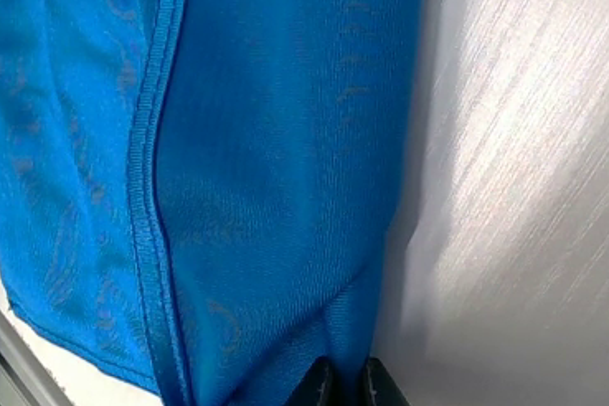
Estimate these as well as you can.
Q: What's the forward offset of the napkin located at x=241, y=149 from the fingertips along the tool axis?
A: That'd be 3.4 centimeters.
Q: how much left or right till im lined up with the napkin located at x=241, y=149
A: I'd say 2.3 centimeters to the left.
